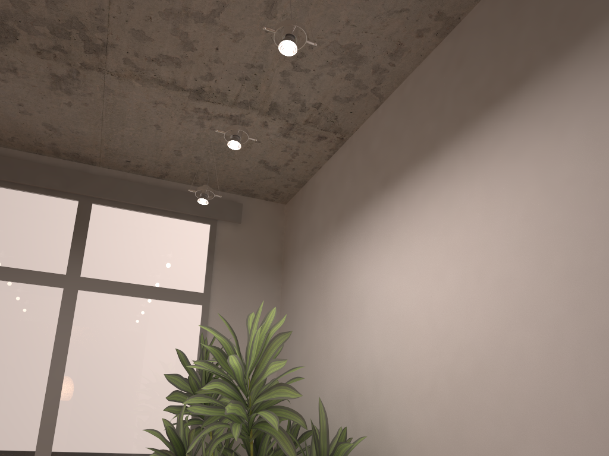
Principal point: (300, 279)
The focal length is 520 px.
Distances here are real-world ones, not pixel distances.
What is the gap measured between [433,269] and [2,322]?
2950mm

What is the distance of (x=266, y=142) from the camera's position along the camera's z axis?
3666mm

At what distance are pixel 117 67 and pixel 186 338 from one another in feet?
6.56

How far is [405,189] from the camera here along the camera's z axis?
9.06ft

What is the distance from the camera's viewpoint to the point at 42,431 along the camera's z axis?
3554 millimetres

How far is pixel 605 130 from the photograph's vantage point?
1.66 meters

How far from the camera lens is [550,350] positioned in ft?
5.71

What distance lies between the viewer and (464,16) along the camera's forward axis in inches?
97.3

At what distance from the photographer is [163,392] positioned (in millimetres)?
3910

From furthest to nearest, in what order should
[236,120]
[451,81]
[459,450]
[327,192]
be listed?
[327,192]
[236,120]
[451,81]
[459,450]

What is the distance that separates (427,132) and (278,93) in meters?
0.97

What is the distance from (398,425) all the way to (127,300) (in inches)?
92.8

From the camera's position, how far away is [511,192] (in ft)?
6.62

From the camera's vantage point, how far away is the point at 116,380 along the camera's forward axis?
3.81m

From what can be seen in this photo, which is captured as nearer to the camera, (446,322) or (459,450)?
(459,450)

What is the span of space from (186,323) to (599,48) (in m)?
3.22

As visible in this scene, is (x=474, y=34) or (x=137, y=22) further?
(x=137, y=22)

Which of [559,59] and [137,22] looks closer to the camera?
[559,59]

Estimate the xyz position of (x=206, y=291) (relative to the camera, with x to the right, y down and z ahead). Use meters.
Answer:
(-0.76, 0.10, 4.20)

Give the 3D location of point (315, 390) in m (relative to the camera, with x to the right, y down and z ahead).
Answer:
(0.10, 0.74, 3.49)

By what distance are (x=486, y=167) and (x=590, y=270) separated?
0.71 metres

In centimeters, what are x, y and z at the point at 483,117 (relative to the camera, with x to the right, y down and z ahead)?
(78, -69, 224)

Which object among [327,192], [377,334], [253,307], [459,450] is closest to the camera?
[459,450]
